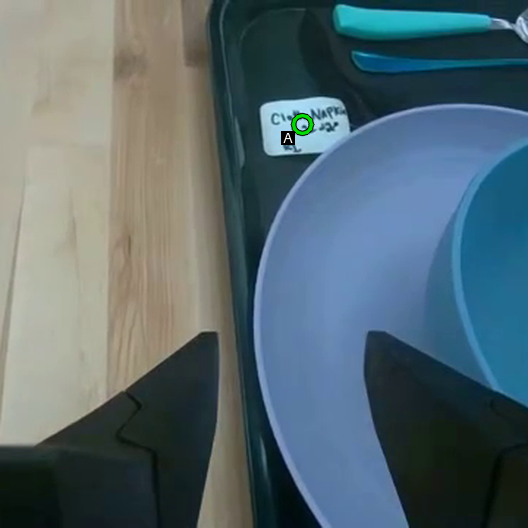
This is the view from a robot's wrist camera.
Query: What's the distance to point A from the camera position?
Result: 10.6 inches.
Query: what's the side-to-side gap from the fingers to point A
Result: 0.8 inches right.
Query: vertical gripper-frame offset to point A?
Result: 1.5 inches up.
